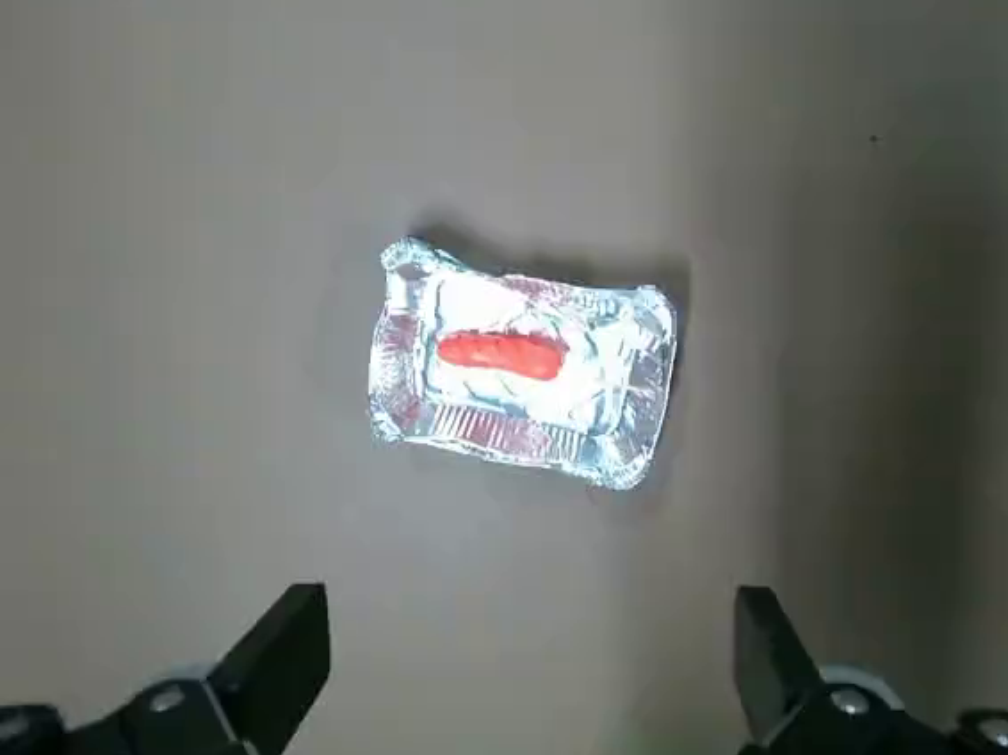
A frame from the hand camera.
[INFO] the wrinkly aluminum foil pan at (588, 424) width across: 14.2 centimeters.
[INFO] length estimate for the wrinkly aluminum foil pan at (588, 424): 22.0 centimeters.
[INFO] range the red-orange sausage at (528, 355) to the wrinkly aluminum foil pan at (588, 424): 7.4 centimeters.
